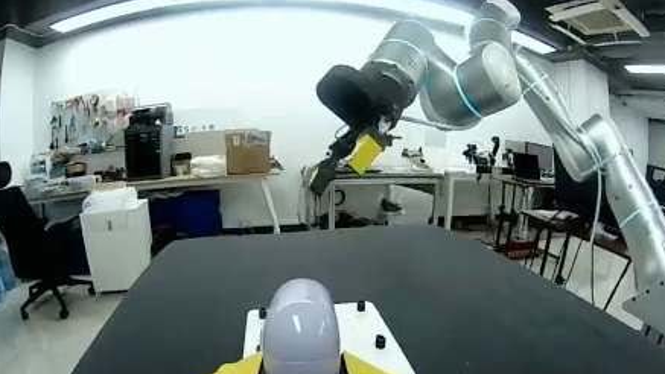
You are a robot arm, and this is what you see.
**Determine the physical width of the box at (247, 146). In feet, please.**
1.1 feet

